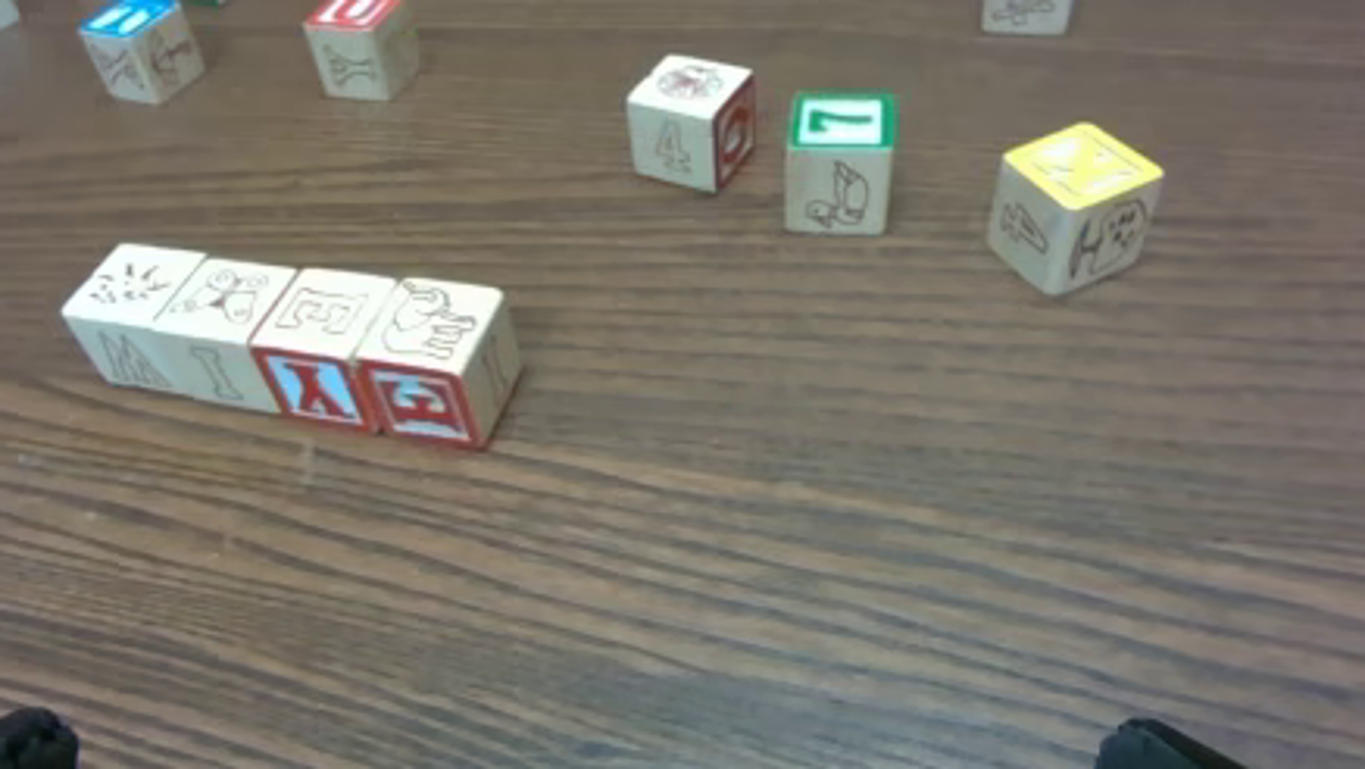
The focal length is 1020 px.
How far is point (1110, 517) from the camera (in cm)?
22.6
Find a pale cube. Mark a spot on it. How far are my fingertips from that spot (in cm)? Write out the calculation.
Where the fingertips would meet: pixel (607, 768), depth ~ 9.5 cm
Pale cube: pixel (1079, 182), depth ~ 26.0 cm
Forward = object depth - fingertip depth = 26.0 - 9.5 = 16.5 cm
Right of the fingertips ~ 12.1 cm
Down from the fingertips ~ -9.0 cm
Distance = sqrt(forward**2 + right**2 + down**2) = sqrt(16.5**2 + 12.1**2 + (-9.0)**2) = 22.4 cm
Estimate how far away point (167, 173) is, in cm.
37.3
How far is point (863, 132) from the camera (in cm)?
28.6
